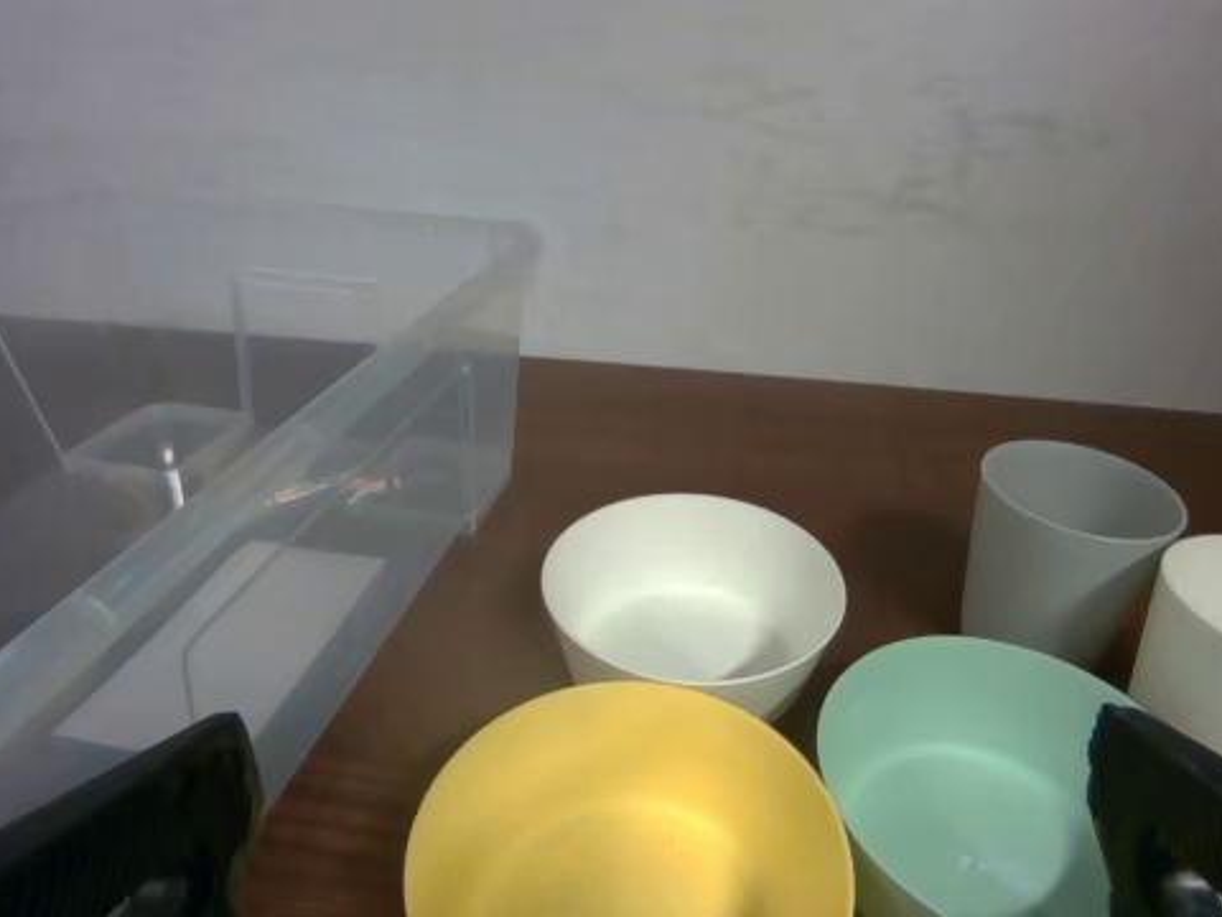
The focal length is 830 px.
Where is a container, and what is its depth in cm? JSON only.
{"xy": [184, 383], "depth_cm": 49.3}
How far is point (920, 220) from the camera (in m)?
0.555
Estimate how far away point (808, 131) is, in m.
0.536
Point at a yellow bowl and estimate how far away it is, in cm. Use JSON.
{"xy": [625, 803], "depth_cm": 27.9}
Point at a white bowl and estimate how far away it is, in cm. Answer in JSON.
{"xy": [693, 587], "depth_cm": 38.0}
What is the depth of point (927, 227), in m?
0.557
